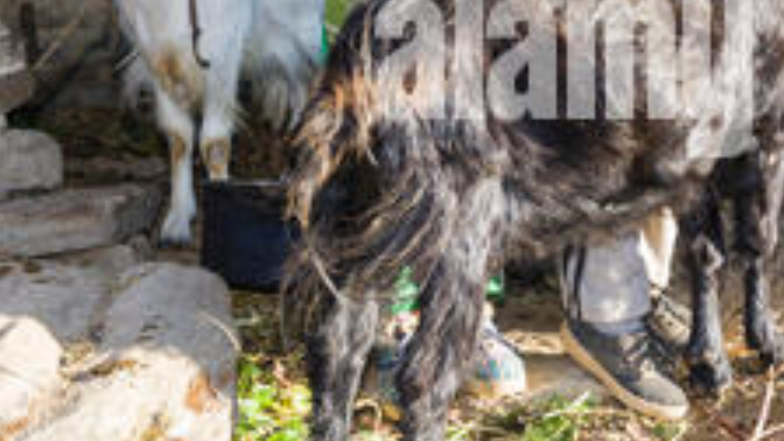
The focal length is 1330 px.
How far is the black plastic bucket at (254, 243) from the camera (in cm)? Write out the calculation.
Edges: (247, 181), (247, 291)
Actual size ≈ 31.5 cm
Size in pixels = 291 − 181 = 110 px
Distance = focal length × actual size / size in pixels = 1330 × 31.5 / 110 = 380.9 cm
